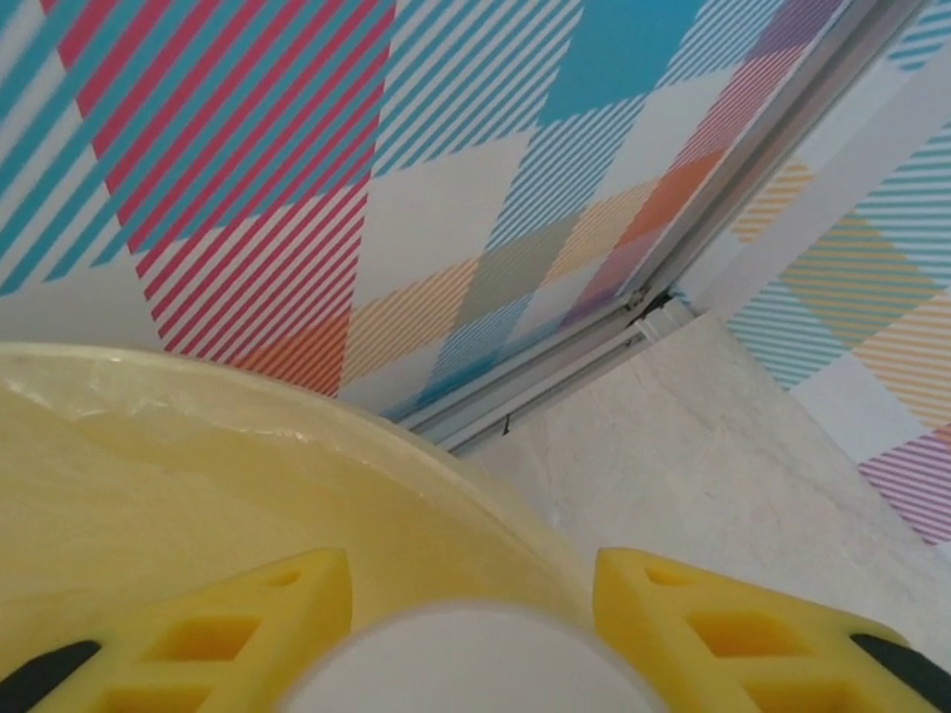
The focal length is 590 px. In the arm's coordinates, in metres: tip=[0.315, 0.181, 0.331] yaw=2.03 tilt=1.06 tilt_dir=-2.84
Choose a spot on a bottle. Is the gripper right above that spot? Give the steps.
Bottle: at (468, 670)
Going straight down, the gripper lands at: (321, 698)
Gap right in the picture ≈ -0.008 m (measured in the arm's xy plane; from this camera angle, the point appears right of the landing spot)
Gap up in the picture ≈ -0.016 m (measured in the arm's xy plane; from this camera angle, the point appears above the landing spot)
Picture right, in the arm's axes = (cos(yaw), sin(yaw)) = (cos(2.03), sin(2.03)) = (-0.443, 0.896)
Picture up, in the arm's axes = (-sin(yaw), cos(yaw)) = (-0.896, -0.443)
Move = gap right × picture right + gap up × picture up = -0.008 × (-0.443, 0.896) + (-0.016) × (-0.896, -0.443) = (0.018, 0.000) m
Goal = tip + move = (0.315, 0.181) + (0.018, 0.000) = (0.333, 0.181) m
Length of the move = √(0.018² + 0.000²) = 0.018 m
Lined up (within 0.02 m)? 0.018 < 0.02, so yes
